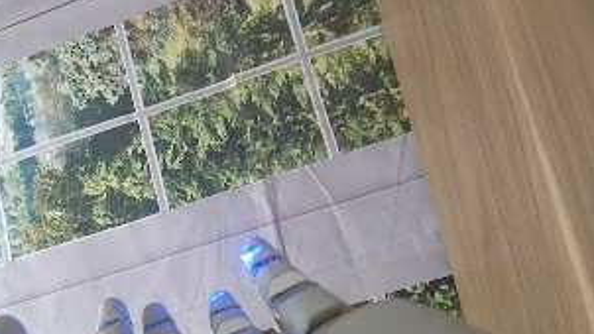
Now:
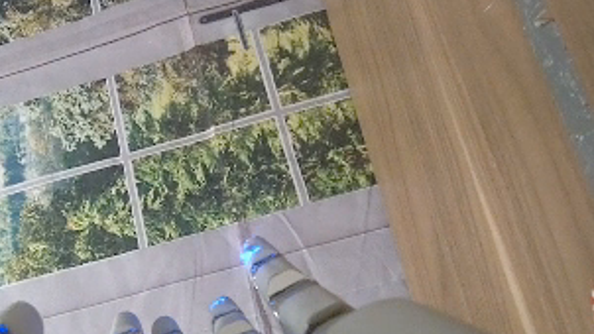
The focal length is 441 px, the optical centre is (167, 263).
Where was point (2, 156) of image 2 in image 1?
[10, 118]
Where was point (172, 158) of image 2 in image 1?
[190, 112]
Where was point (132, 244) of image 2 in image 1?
[153, 207]
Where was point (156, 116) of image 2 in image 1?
[171, 66]
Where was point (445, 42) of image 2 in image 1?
out of view
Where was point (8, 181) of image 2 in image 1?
[18, 145]
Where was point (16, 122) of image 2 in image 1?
[21, 80]
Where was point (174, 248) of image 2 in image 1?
[196, 210]
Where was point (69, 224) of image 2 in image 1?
[86, 189]
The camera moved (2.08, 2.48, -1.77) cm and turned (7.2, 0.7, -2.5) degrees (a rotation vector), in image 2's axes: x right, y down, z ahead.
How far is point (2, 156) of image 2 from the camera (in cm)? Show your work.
Same point in image 1: (10, 118)
Lens distortion: small, but non-square pixels can throw off triangulation
Depth ≈ 58.4 cm
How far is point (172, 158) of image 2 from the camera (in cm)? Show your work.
Same point in image 1: (190, 112)
Lens distortion: small, but non-square pixels can throw off triangulation
Depth ≈ 55.4 cm
